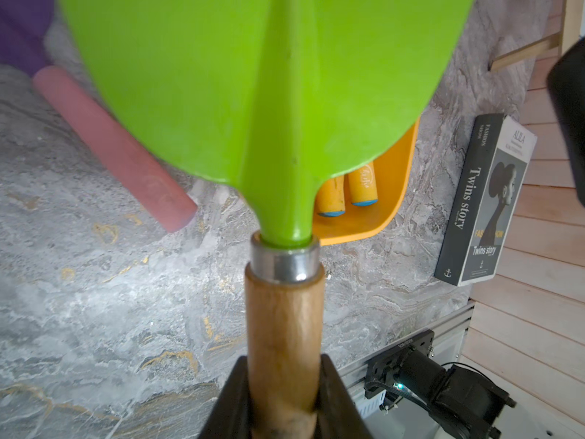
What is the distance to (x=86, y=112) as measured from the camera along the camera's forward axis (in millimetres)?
132

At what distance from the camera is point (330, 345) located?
33.0 centimetres

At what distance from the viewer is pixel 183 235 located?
19.1cm

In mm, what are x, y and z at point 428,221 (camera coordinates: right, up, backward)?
(218, -4, -407)

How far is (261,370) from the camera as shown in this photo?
6.6 centimetres

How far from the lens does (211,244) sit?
20.6cm

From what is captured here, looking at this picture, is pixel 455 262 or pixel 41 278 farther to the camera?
pixel 455 262

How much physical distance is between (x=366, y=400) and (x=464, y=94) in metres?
0.480

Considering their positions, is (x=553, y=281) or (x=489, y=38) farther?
(x=553, y=281)

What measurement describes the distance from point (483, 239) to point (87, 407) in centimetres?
58.0

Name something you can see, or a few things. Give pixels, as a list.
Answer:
- green shovel (263,95)

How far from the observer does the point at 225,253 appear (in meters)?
0.215

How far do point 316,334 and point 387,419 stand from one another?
56.1cm

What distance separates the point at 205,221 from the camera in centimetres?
19.9

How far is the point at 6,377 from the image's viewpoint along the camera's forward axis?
0.145 meters

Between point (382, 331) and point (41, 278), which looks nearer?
point (41, 278)

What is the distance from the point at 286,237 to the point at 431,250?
0.447m

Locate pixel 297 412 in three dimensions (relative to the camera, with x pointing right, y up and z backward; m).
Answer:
(0.001, -0.050, -0.067)
